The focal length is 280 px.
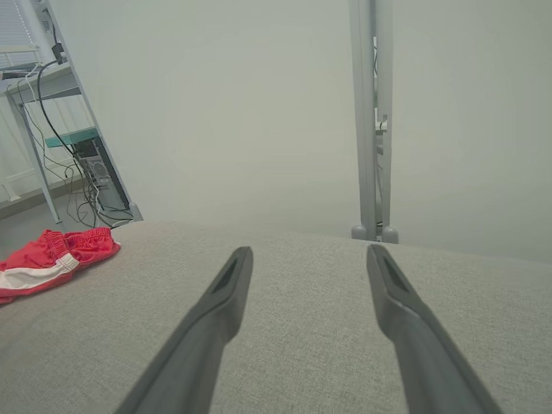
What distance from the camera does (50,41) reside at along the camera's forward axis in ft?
4.094

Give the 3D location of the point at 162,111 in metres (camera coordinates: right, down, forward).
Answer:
(-0.335, -0.281, 0.901)

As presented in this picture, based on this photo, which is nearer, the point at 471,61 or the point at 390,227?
the point at 471,61

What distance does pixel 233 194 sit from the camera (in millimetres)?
891

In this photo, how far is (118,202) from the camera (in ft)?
6.250

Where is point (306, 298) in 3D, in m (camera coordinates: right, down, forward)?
(0.031, 0.099, 0.298)

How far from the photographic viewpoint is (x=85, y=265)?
0.452 metres

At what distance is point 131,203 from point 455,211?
1.162 meters

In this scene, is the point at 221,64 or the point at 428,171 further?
the point at 221,64

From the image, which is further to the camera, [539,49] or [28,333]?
[539,49]

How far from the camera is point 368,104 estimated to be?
0.580 m

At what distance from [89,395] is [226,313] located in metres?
0.256

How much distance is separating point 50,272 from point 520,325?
1.865ft

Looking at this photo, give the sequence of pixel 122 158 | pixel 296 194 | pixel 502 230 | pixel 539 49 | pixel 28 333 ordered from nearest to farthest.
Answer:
pixel 28 333 → pixel 539 49 → pixel 502 230 → pixel 296 194 → pixel 122 158

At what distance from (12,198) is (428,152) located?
2992 mm

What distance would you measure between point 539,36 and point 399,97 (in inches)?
8.81

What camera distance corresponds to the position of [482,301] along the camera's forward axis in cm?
25.3

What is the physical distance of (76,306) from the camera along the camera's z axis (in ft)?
1.210

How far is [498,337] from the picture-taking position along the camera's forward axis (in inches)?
8.29

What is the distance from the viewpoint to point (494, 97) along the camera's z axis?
0.455 metres

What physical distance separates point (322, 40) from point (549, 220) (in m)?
0.552

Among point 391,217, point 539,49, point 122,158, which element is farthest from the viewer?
point 122,158

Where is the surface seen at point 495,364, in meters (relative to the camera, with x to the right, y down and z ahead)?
(0.167, 0.120, 0.188)
